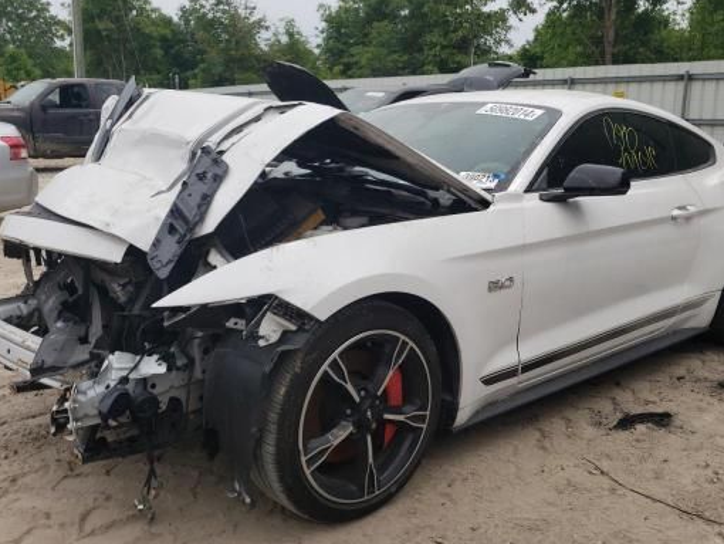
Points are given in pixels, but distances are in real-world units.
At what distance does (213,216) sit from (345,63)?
1508 inches

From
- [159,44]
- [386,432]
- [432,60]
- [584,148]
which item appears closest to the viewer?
[386,432]

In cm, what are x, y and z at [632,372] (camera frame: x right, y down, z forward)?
(152, 57, 429)

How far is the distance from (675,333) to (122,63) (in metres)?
41.5

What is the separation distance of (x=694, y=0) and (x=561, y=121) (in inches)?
1261

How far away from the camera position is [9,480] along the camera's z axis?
309 cm

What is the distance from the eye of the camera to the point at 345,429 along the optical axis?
2660mm

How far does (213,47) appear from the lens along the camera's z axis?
1298 inches

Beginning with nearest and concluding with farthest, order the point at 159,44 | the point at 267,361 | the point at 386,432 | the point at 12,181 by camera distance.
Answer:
the point at 267,361 → the point at 386,432 → the point at 12,181 → the point at 159,44

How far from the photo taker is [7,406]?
377 centimetres

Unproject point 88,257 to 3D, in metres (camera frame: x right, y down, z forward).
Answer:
(-0.96, -0.05, 2.73)

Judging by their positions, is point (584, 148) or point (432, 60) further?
point (432, 60)

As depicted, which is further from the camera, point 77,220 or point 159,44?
point 159,44

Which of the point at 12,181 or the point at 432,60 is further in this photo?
the point at 432,60

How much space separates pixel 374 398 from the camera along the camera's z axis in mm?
2724

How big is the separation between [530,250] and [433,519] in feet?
3.74

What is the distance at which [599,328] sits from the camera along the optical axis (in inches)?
140

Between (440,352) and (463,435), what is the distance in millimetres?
662

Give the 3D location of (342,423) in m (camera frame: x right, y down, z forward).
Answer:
(-0.07, 0.53, 2.66)

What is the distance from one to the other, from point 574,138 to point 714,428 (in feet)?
4.94

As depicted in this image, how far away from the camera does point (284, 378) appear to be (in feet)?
8.04

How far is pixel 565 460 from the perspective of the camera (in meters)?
3.23

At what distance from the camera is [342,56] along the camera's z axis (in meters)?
40.6
